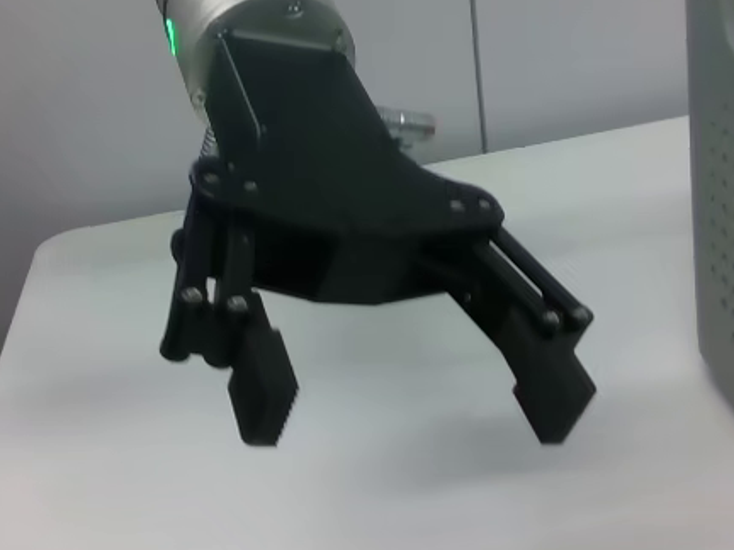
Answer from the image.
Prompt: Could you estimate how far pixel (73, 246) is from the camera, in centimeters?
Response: 69.2 cm

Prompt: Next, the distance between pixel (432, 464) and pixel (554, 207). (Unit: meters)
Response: 0.253 m

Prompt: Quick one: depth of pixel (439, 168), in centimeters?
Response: 72.1 cm

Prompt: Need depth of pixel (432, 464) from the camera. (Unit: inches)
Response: 16.8 in

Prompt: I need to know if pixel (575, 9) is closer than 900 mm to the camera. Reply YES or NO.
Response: YES

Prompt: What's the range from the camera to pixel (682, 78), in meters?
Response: 0.762 m

